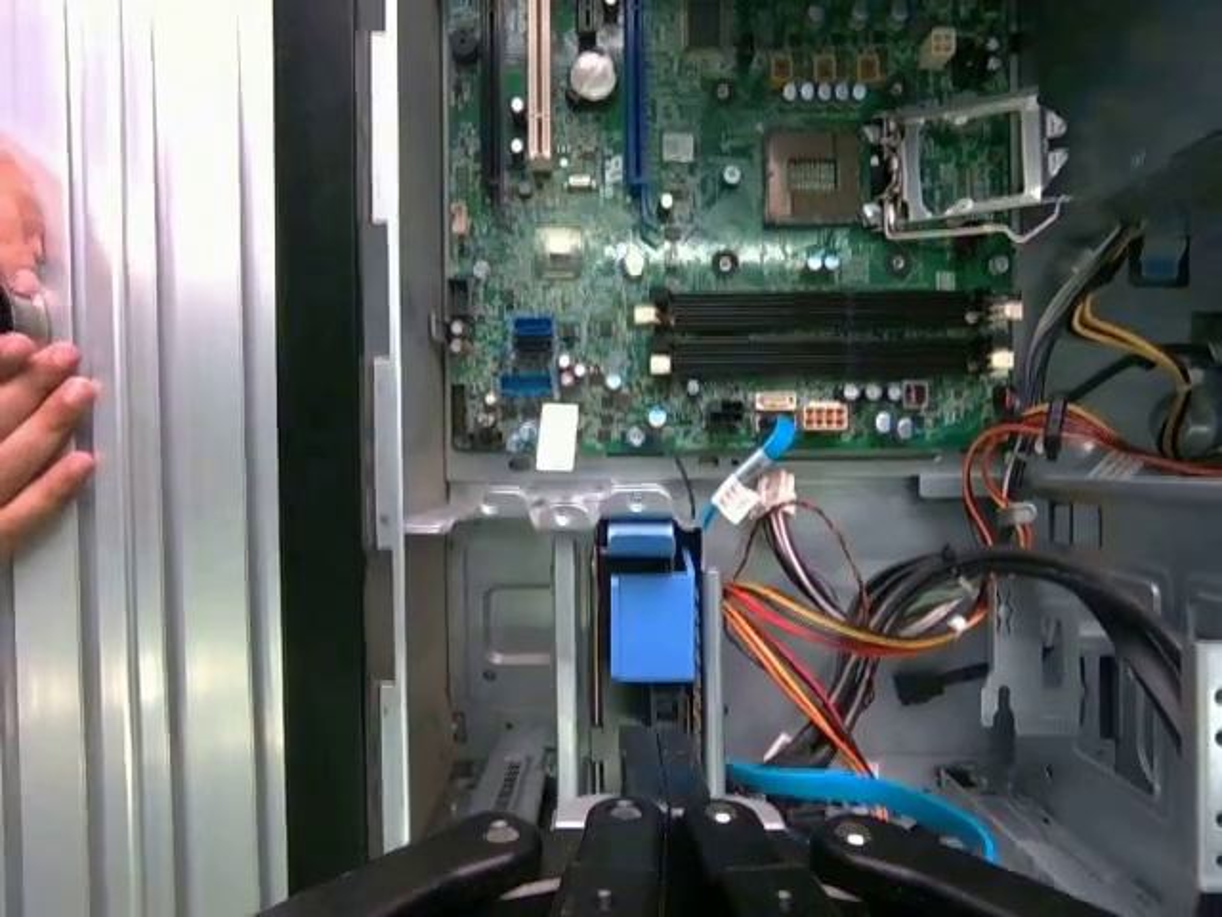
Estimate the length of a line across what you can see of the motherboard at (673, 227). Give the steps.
True span ≈ 23.0 cm
Endpoints: (449, 227), (1001, 227)
Span in pixels = 1001 - 449 = 552 px
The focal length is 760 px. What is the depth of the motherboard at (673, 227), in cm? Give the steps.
Depth = focal length × true span / span in pixels = 760 × 23.0 / 552 = 31.7 cm
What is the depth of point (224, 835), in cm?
35.0
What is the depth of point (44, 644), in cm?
34.8
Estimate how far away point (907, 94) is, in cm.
32.4
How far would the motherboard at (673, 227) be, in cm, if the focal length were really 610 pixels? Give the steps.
Depth = focal length × true span / span in pixels = 610 × 23.0 / 552 = 25.4 cm
